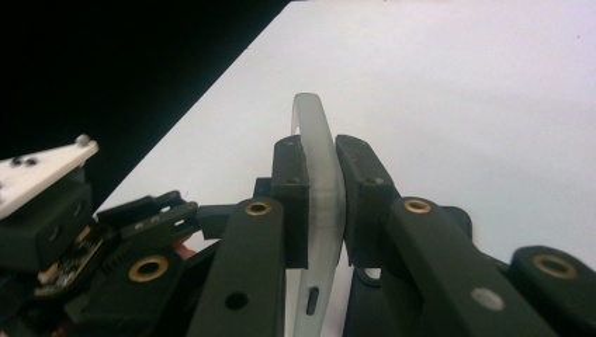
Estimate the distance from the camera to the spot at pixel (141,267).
Somewhere near 60 mm.
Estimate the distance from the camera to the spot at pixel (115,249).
Somewhere near 177 mm.
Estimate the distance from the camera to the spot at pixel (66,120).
Somewhere near 702 mm.
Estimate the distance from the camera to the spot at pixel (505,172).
Somewhere near 220 mm.
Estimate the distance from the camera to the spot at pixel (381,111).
Somewhere near 308 mm.
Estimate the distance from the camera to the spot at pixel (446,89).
Somewhere near 285 mm.
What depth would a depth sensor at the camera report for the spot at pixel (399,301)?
Close to 73 mm.
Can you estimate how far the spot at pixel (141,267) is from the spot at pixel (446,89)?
About 298 mm apart.
